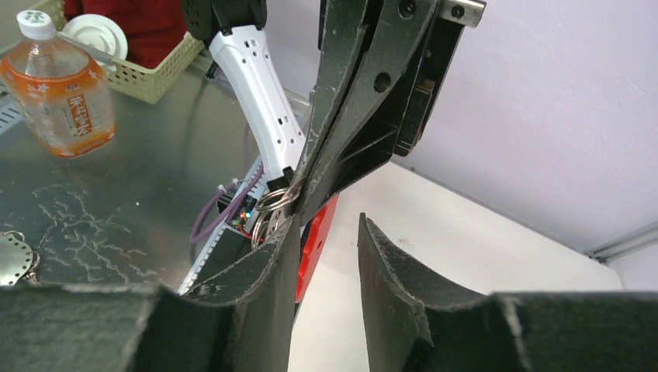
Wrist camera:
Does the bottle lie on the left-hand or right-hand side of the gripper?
left
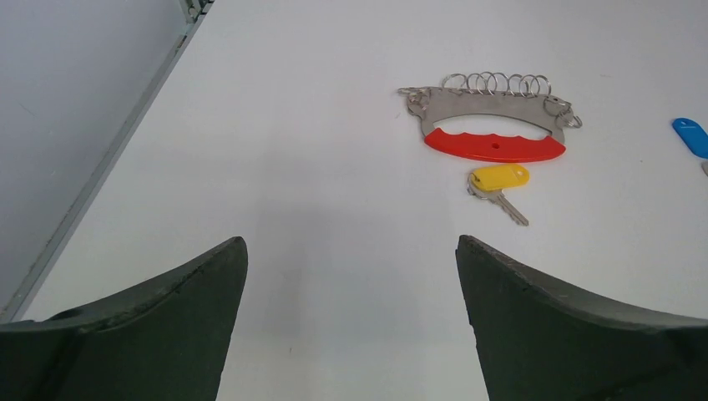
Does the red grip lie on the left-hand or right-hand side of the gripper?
right
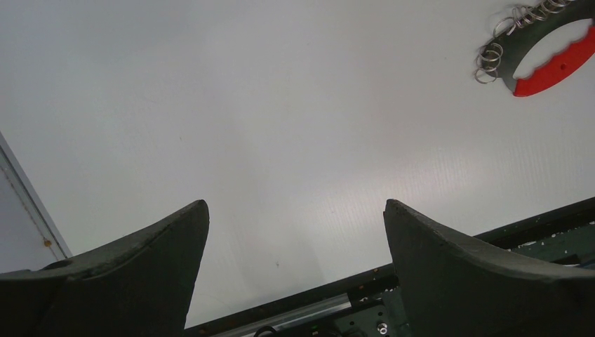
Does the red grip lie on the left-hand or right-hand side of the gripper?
right
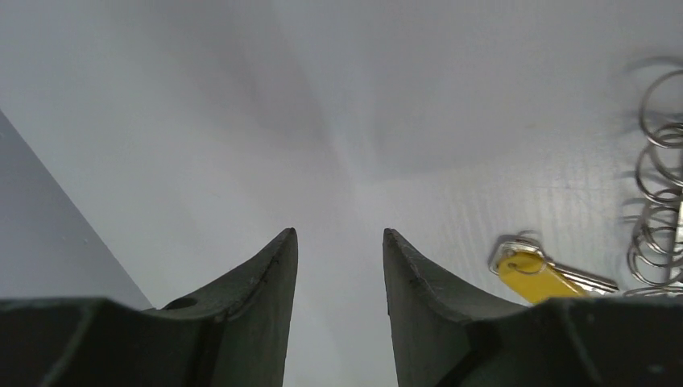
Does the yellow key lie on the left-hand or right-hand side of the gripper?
right
